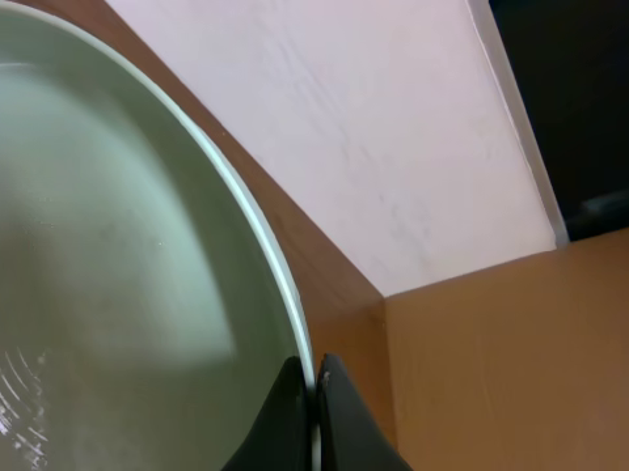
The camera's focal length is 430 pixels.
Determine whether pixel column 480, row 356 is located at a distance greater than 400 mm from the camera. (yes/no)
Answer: yes
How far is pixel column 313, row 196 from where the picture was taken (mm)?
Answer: 740 mm
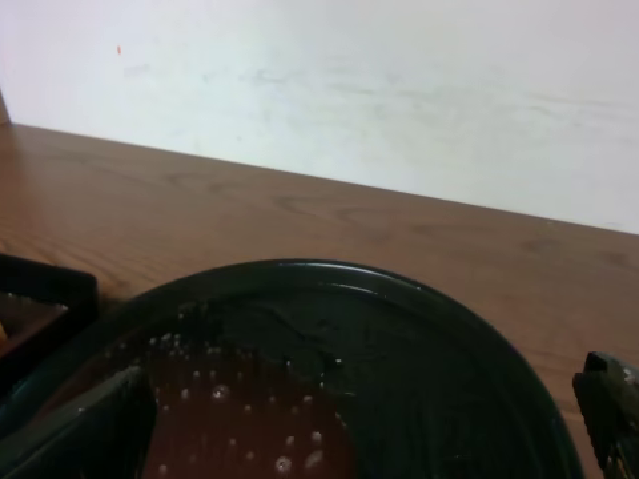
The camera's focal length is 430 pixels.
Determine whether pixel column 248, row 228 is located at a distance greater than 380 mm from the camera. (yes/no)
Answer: yes
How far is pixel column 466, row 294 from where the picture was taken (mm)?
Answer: 423 mm
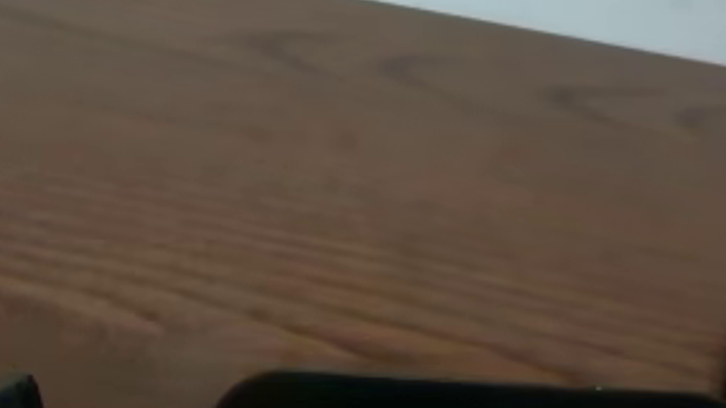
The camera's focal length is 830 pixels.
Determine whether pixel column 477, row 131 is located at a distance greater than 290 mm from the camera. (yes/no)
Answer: yes
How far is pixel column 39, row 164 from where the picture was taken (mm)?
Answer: 380 mm
